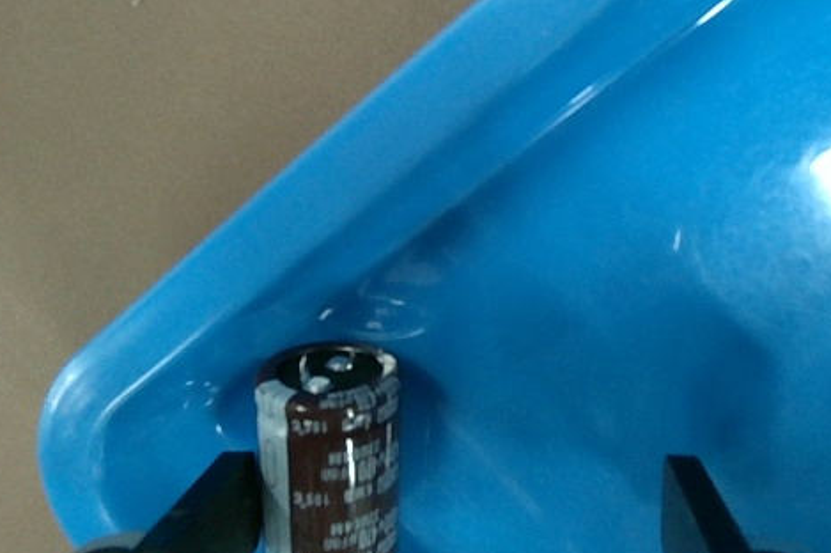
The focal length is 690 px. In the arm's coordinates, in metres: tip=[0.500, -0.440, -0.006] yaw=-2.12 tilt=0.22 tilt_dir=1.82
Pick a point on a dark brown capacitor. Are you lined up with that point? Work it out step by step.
Dark brown capacitor: at (335, 484)
Going straight down, the gripper lands at: (460, 492)
Offset right in the picture: about -0.018 m
Offset up in the picture: about 0.018 m
Picture right, in the arm's axes = (cos(yaw), sin(yaw)) = (cos(-2.12), sin(-2.12)) = (-0.522, -0.853)
Picture up, in the arm's axes = (-sin(yaw), cos(yaw)) = (0.853, -0.522)
Move = offset right * picture right + offset up * picture up = -0.018 * (-0.522, -0.853) + 0.018 * (0.853, -0.522) = (0.025, 0.006) m
New position = tip + move = (0.500, -0.440) + (0.025, 0.006) = (0.525, -0.434) m
Distance to move = sqrt(0.025^2 + 0.006^2) = 0.026 m
Lined up (within 0.02 m)? 0.026 >= 0.02, so no
